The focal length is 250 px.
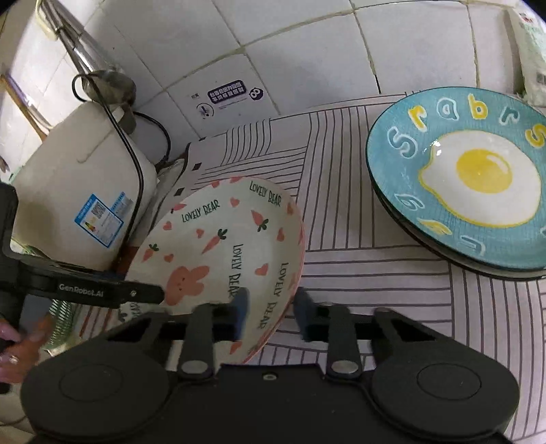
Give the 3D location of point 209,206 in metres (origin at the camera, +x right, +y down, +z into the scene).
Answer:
(-0.059, -0.027, 0.233)

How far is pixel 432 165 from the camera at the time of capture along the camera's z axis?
17.0 centimetres

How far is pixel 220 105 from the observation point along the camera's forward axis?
1.122ft

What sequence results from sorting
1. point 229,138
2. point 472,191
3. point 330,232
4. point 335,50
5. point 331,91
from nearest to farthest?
point 472,191 → point 330,232 → point 335,50 → point 331,91 → point 229,138

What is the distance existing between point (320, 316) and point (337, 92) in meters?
0.312

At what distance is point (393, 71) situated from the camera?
252 millimetres

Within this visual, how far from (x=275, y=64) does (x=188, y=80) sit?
0.128 meters

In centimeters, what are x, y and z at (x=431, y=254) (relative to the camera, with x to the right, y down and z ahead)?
(11.5, 1.4, 15.8)

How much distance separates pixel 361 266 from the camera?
0.591ft

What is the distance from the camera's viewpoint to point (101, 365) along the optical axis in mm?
48

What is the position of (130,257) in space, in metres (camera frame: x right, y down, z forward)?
(-0.194, 0.030, 0.309)

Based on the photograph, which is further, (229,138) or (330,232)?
(229,138)

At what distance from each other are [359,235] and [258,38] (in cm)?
26.6

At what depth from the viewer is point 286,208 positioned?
0.593ft

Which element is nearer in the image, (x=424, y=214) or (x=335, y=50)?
(x=424, y=214)

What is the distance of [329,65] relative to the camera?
26.7 centimetres

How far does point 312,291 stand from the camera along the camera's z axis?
185 millimetres

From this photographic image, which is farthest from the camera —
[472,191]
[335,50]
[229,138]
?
[229,138]

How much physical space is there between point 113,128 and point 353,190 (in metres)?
0.352

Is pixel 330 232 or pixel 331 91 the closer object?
pixel 330 232

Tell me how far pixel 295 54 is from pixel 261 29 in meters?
0.056

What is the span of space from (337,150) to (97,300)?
26.4 cm

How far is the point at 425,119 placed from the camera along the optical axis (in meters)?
0.186
